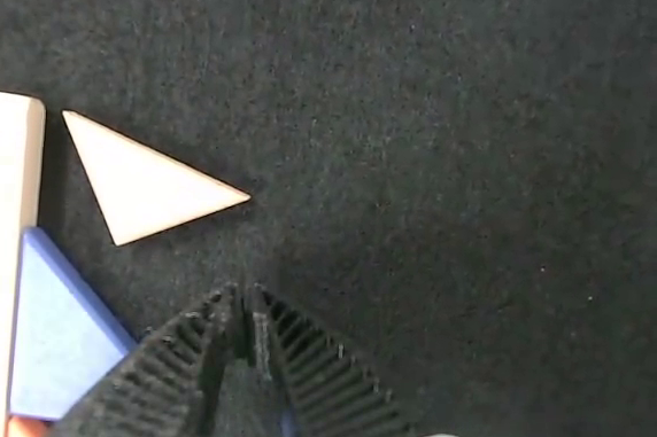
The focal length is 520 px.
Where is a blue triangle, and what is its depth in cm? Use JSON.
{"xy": [59, 332], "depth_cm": 13.2}
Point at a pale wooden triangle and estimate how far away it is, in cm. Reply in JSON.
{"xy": [147, 188], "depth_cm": 13.0}
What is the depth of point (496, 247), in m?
0.14
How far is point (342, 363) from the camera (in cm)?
10.2
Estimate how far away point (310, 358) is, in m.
0.10
